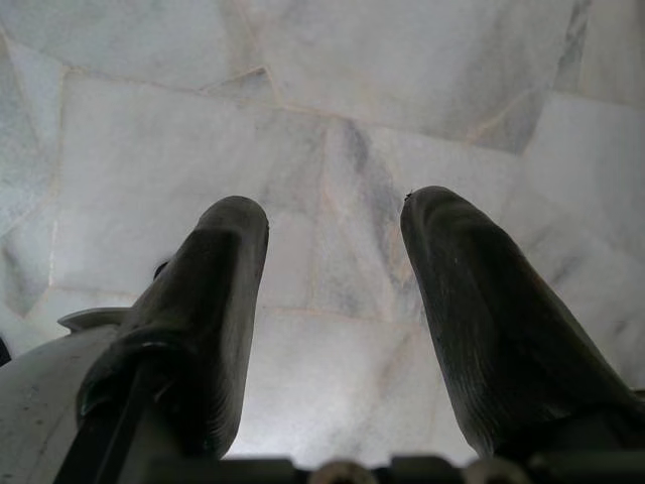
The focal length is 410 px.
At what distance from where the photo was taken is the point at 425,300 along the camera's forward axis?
8.9cm

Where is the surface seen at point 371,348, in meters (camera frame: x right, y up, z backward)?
(0.083, -0.185, -0.670)

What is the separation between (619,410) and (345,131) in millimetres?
625

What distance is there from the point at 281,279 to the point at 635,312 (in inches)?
29.62

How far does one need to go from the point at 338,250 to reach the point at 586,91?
0.591 m

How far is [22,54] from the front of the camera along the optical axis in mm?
574

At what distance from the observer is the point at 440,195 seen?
0.093m

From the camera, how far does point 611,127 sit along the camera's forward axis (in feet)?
2.642

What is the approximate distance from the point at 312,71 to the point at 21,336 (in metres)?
0.588

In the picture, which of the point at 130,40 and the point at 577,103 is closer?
the point at 130,40

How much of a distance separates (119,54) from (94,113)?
94 mm

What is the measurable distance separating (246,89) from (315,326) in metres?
0.389

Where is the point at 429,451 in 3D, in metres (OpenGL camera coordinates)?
(0.188, -0.371, -0.695)

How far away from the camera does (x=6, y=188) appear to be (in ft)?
1.880

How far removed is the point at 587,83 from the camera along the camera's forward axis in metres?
0.782

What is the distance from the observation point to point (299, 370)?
0.652 meters

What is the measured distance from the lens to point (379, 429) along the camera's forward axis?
0.680 m

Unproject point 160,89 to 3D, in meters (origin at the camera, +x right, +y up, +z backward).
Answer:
(-0.240, 0.221, -0.603)

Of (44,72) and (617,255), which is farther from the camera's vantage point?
(617,255)

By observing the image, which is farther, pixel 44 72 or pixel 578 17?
pixel 578 17

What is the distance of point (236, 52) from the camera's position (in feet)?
2.040
